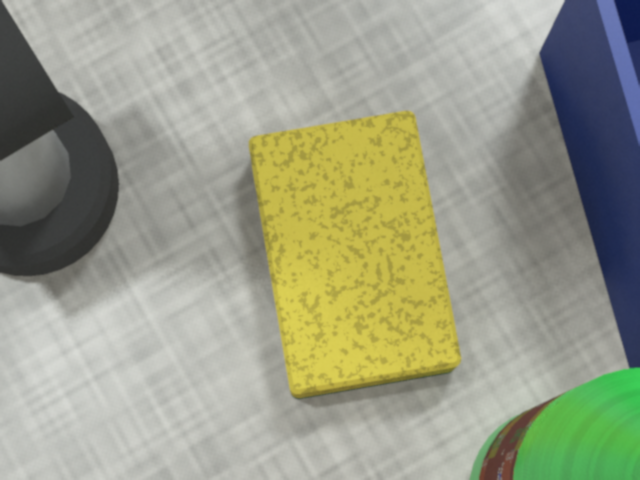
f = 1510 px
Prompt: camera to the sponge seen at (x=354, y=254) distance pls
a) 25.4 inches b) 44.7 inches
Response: a

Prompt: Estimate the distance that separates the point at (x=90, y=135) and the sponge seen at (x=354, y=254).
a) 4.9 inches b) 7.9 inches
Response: a

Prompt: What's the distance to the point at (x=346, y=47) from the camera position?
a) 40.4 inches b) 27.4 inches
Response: b

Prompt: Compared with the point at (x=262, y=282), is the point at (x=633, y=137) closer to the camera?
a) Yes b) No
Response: a

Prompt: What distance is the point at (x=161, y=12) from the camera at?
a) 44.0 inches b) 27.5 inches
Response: b

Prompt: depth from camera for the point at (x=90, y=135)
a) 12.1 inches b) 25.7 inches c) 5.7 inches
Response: b

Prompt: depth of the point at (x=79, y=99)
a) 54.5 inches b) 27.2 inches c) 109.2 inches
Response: b

